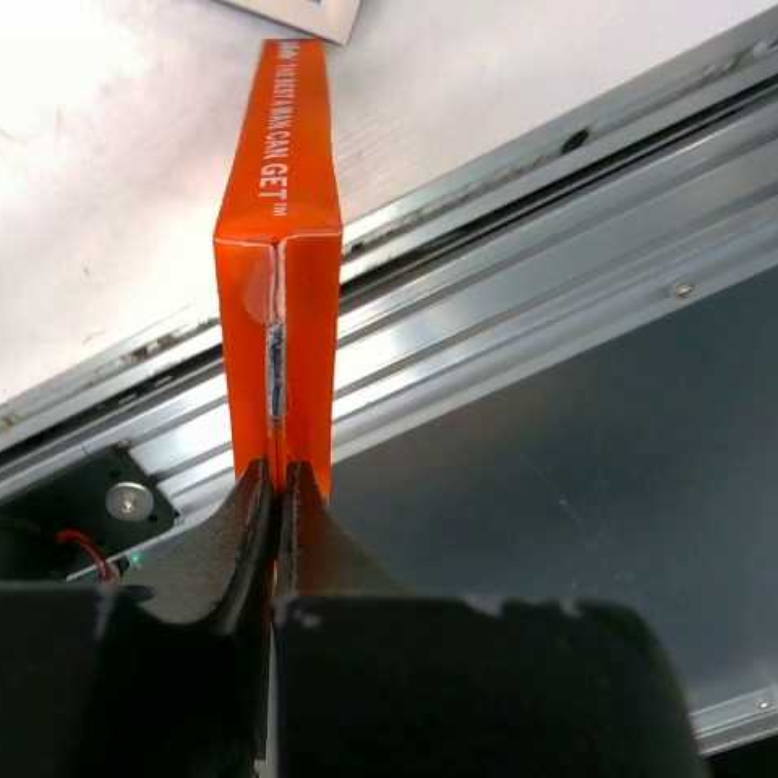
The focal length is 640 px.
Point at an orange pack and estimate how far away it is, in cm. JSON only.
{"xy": [277, 227], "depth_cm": 11.1}
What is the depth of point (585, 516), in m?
0.434
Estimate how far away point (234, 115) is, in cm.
29.3
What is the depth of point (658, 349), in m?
0.371
